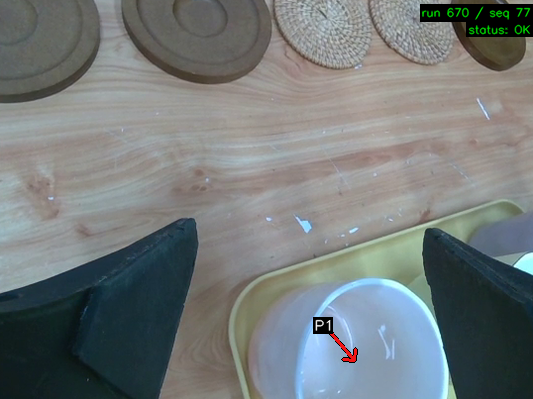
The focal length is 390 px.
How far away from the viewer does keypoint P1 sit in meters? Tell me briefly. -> 0.258 m or so.
